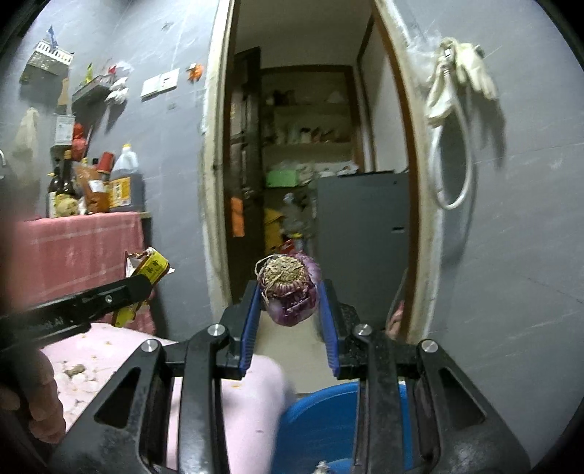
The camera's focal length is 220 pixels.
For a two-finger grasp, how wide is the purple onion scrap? roughly 3.1 cm
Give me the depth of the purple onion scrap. roughly 10.9 cm
